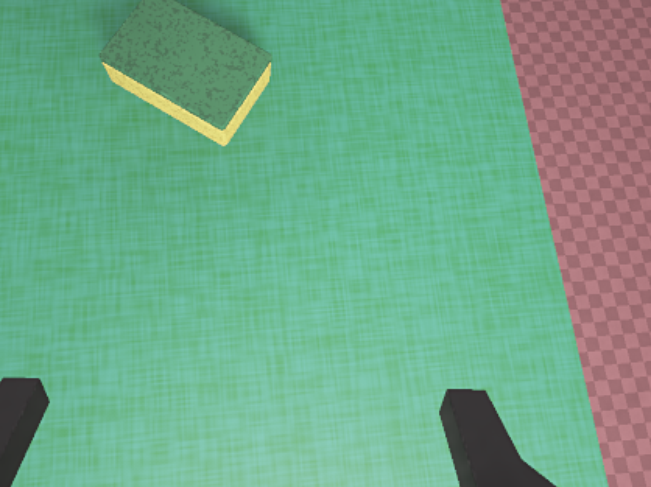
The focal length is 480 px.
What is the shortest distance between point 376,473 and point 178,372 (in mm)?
130

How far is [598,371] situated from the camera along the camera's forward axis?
1160mm

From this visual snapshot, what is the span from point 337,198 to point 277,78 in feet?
0.31

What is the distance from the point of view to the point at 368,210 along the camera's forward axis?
1.070 feet

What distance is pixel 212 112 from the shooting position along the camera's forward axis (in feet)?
0.94

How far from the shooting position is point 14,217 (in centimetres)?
28.7

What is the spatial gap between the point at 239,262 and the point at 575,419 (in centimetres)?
22.7

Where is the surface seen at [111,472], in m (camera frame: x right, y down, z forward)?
(-0.123, 0.130, 0.274)

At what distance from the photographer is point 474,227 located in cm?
33.6

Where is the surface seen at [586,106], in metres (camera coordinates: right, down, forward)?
(0.646, -0.349, 1.279)

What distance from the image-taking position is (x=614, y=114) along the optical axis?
4.223 feet

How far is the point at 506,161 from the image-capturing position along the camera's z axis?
0.35m

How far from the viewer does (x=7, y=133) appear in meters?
0.29
